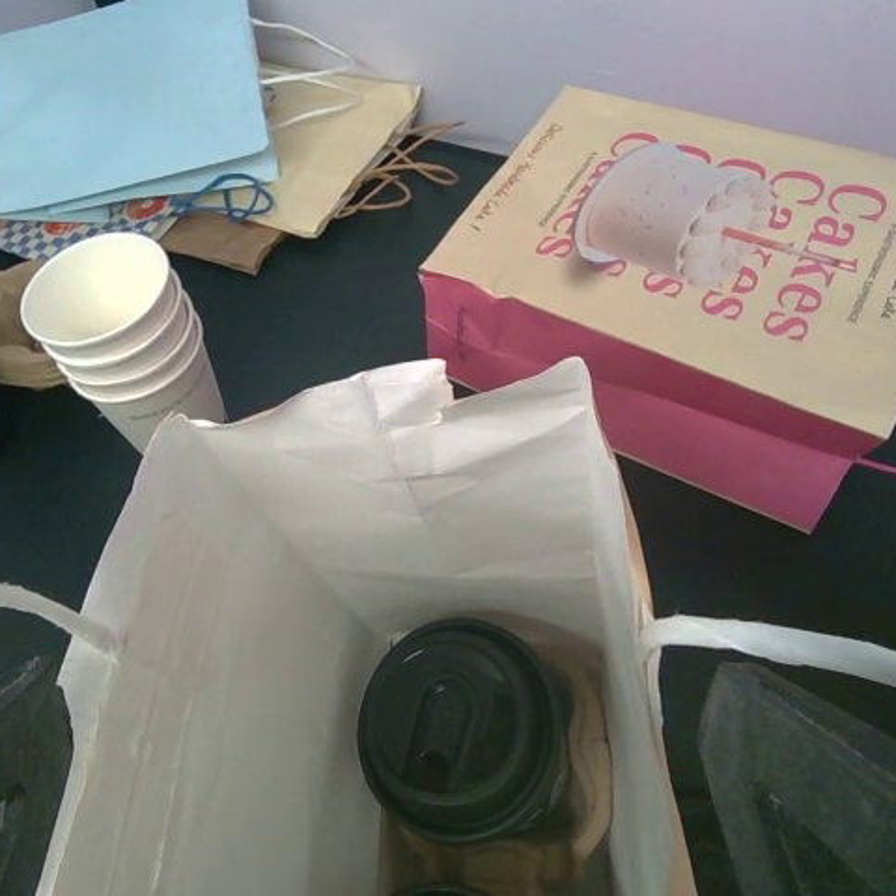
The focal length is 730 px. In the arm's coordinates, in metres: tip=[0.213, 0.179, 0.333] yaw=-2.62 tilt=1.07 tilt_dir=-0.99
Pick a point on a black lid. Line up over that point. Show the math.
Black lid: pixel (465, 710)
Where the gripper would land: (449, 873)
Error right in the picture ≈ 0.010 m
Error up in the picture ≈ 0.058 m
Picture right, in the arm's axes = (cos(yaw), sin(yaw)) = (cos(-2.62), sin(-2.62)) = (-0.867, -0.498)
Picture up, in the arm's axes = (-sin(yaw), cos(yaw)) = (0.498, -0.867)
Move = error right × picture right + error up × picture up = 0.010 × (-0.867, -0.498) + 0.058 × (0.498, -0.867) = (0.020, -0.055) m
New position = tip + move = (0.213, 0.179) + (0.020, -0.055) = (0.233, 0.124) m
Length of the move = √(0.020² + (-0.055)²) = 0.059 m
Lined up before moving (within 0.02 m)? 0.059 ≥ 0.02, so no
